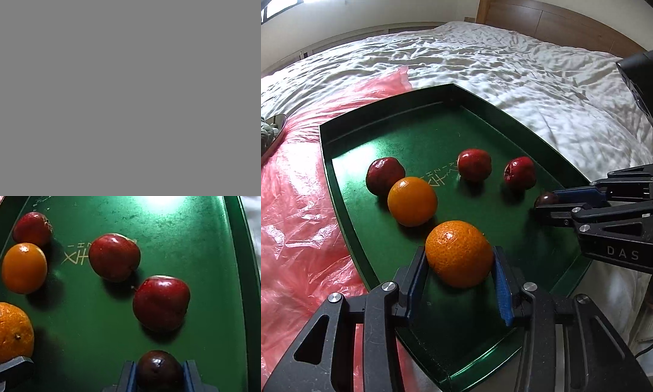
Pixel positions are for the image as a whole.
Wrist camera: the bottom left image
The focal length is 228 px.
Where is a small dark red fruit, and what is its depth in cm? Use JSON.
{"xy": [159, 367], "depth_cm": 11.4}
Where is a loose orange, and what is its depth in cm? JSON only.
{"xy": [24, 267], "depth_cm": 13.6}
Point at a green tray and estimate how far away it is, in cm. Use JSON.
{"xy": [247, 233], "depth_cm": 13.5}
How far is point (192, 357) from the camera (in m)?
0.137
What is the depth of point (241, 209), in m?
0.143
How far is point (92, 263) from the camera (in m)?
0.144
